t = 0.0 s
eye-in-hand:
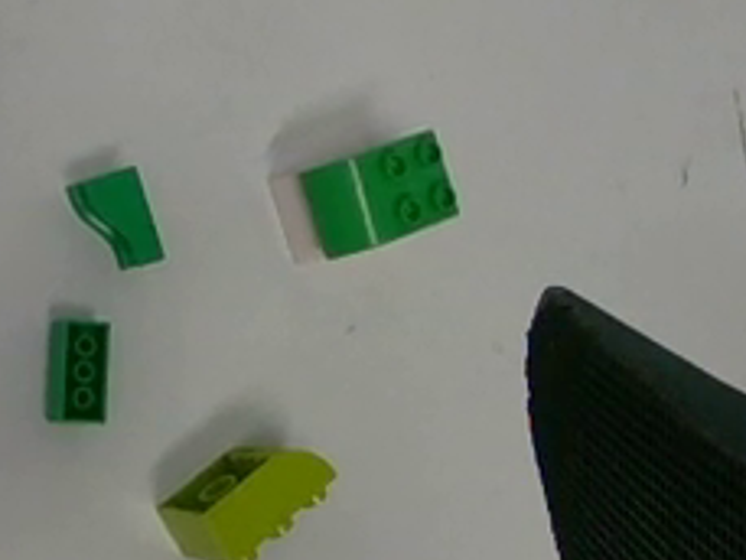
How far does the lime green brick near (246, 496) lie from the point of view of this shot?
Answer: Estimated at 15.5 inches.
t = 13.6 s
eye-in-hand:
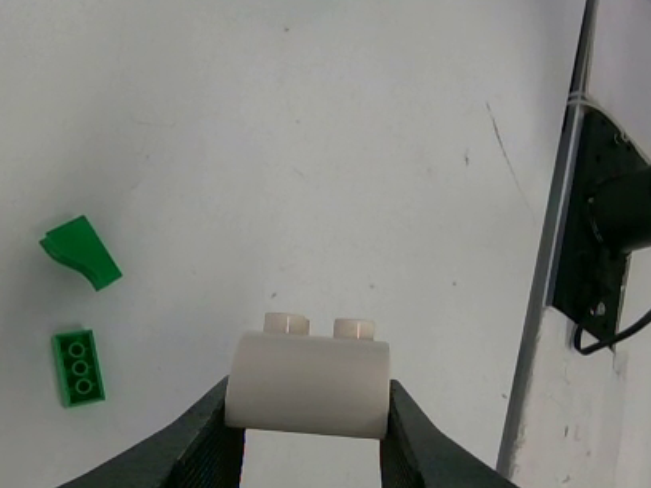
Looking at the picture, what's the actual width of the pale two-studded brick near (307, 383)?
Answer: My estimate is 0.8 inches.
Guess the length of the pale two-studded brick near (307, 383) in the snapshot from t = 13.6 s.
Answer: 1.2 inches or so.
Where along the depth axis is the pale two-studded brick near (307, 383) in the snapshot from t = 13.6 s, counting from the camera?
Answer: The depth is 4.8 inches.
